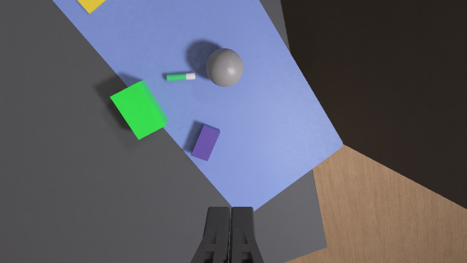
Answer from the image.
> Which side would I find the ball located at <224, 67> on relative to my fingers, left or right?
Left.
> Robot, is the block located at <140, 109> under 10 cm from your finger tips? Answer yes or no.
No.
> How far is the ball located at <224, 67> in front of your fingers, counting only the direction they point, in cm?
25.8 cm.
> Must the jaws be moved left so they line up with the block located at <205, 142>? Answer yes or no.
Yes.
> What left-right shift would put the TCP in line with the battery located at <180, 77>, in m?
0.088 m to the left.
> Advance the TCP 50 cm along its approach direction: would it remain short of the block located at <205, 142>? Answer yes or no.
No.
